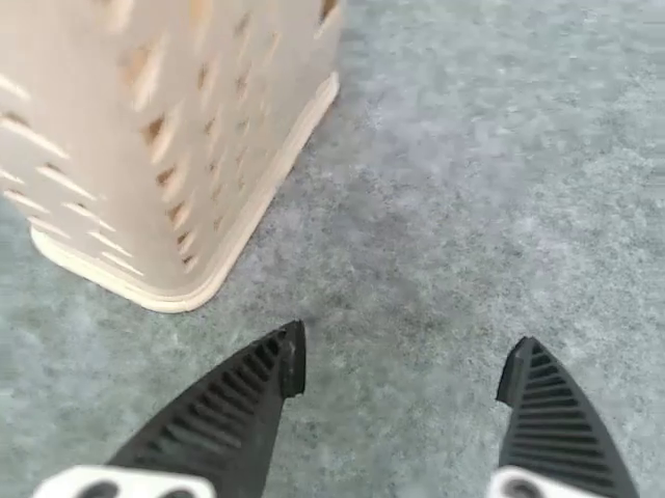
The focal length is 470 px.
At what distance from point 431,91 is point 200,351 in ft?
0.482

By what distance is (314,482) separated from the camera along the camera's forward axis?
0.142 meters

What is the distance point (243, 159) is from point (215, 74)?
0.042 meters

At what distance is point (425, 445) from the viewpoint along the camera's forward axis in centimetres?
15.0

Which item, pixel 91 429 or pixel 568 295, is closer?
pixel 91 429

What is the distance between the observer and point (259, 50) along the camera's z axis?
4.32 inches

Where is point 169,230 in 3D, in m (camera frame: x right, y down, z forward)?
(-0.038, -0.004, 0.115)

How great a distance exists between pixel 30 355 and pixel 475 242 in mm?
156

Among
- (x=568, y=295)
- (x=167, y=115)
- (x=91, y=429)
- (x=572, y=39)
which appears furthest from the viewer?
(x=572, y=39)

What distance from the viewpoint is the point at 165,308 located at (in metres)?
0.152

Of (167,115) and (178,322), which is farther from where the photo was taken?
(178,322)

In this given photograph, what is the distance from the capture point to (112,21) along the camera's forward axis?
6.3 cm

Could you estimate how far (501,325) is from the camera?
0.555 feet

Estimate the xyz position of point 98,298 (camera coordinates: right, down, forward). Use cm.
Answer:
(-7.4, 1.7, 15.4)

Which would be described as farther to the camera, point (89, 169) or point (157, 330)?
point (157, 330)

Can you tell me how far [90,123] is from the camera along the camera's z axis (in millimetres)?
76

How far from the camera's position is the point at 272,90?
13.2 centimetres

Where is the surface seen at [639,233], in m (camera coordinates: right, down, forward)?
(0.127, -0.005, 0.192)

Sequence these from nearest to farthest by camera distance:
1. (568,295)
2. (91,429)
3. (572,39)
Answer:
1. (91,429)
2. (568,295)
3. (572,39)

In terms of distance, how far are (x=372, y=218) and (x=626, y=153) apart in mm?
122

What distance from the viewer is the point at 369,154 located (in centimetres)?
19.1

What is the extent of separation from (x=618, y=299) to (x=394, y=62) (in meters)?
0.135

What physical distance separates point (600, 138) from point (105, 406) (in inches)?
8.71
